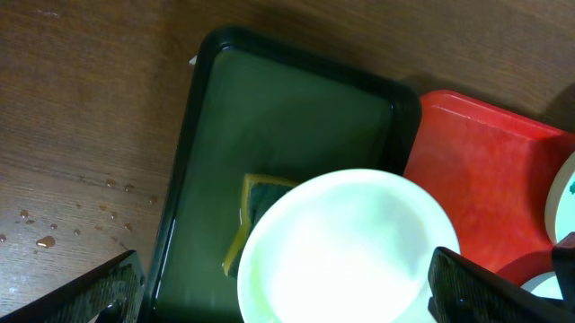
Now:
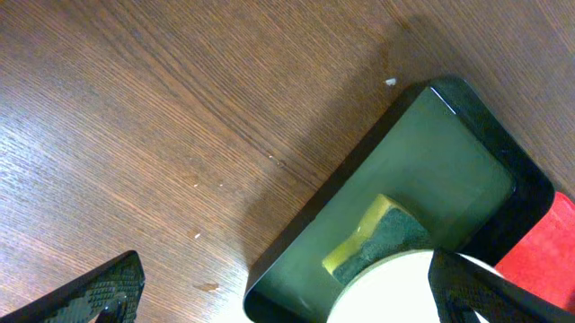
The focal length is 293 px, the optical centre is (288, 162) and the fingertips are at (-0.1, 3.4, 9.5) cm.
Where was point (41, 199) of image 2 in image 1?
out of view
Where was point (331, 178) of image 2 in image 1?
[173, 180]
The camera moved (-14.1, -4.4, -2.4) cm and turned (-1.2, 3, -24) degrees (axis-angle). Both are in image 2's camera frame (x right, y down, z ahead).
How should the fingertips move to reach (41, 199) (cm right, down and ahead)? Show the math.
In image 1: out of view, so can't triangulate
Depth by eye ≈ 23.9 cm
Right of the camera ≈ -20.5 cm
Down from the camera ≈ 3.1 cm
From the fingertips = (right, down, depth) − fingertips = (-20.5, 3.1, 23.9) − (-0.1, 3.4, 9.5) = (-20.4, -0.3, 14.4) cm
Between the fingers? no
